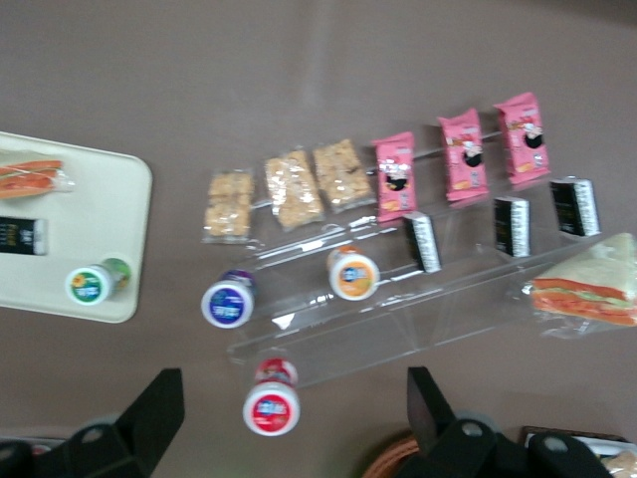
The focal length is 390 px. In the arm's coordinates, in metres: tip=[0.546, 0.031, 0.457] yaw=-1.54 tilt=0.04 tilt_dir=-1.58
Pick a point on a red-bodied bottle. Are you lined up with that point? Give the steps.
Red-bodied bottle: at (271, 403)
Spot straight below the gripper: (307, 235)
Offset right in the picture ≈ -0.041 m
Offset up in the picture ≈ -0.150 m
Picture right, in the arm's axes = (cos(yaw), sin(yaw)) = (cos(-1.54), sin(-1.54)) = (0.031, -1.000)
Picture up, in the arm's axes = (-sin(yaw), cos(yaw)) = (1.000, 0.031)
Move = offset right * picture right + offset up * picture up = -0.041 * (0.031, -1.000) + (-0.150) * (1.000, 0.031) = (-0.151, 0.036) m
Target = tip + move = (0.546, 0.031) + (-0.151, 0.036) = (0.395, 0.067) m
Distance to move = sqrt((-0.151)^2 + 0.036^2) = 0.155 m
Lined up (within 0.02 m)? 0.155 >= 0.02, so no
